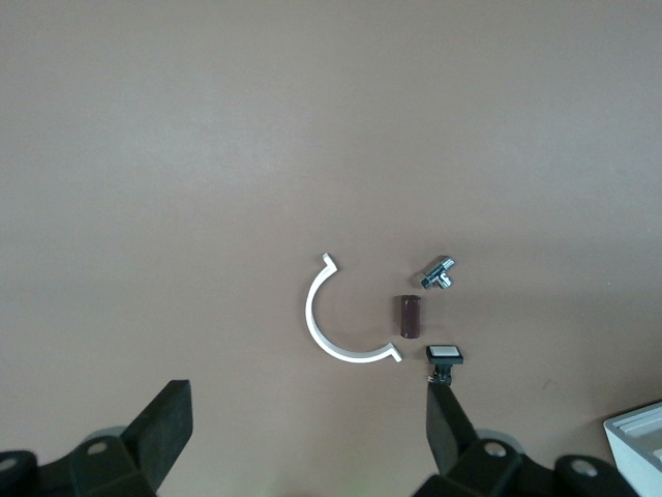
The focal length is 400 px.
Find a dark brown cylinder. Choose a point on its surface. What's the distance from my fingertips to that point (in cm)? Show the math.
Where the fingertips would meet: at (309, 404), depth ≈ 16.4 cm
Dark brown cylinder: at (410, 302), depth ≈ 59.7 cm
Ahead = object depth − fingertip depth = 59.7 − 16.4 = 43.3 cm
Right of the fingertips ≈ 12.3 cm
Down from the fingertips ≈ 1.2 cm
Distance = √(ahead² + right² + down²) = √(43.3² + 12.3² + 1.2²) = 45.0 cm
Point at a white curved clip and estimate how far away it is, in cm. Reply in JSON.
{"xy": [359, 357], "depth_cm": 61.4}
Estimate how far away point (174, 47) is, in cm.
56.6
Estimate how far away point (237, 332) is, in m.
0.633
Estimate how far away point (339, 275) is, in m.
0.616
